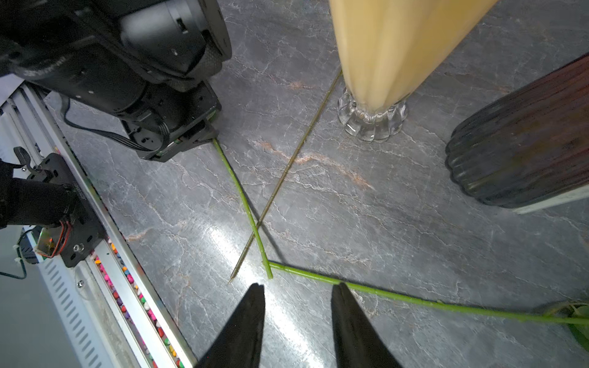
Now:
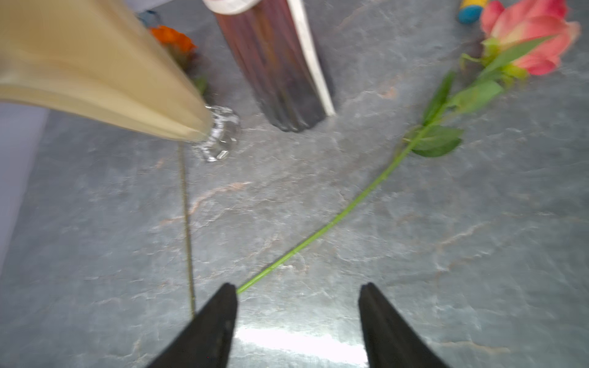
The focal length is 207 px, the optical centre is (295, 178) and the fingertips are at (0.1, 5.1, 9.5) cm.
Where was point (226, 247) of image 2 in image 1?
[311, 223]
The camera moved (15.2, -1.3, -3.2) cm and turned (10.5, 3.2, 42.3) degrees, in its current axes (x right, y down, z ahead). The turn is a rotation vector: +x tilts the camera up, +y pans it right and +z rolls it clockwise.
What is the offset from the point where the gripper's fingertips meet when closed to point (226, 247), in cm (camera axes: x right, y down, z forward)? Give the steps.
Same point in image 1: (311, 223)
Lens distortion: small
Without the rotation = (311, 223) rotated by (-10.5, -3.2, -42.3) degrees = (342, 241)
Parallax in x = 342 - 226 = 116 px
Pixels from centre = 342 - 295 = 47 px
Depth = (focal length · move right - pixels from centre · move ahead) / parallax = (207 · 15.2 - 47 · (-3.2)) / 116 = (3146.4 - (-150.4)) / 116 = 3296.8 / 116 = 28.4 cm
Right of the camera ≈ -9.5 cm
Down from the camera ≈ 8.8 cm
From the fingertips = (right, down, depth) - fingertips = (-9.5, 8.8, 28.4) - (0.1, 5.1, 9.5) = (-9.6, 3.7, 18.9) cm
Between the fingers? no
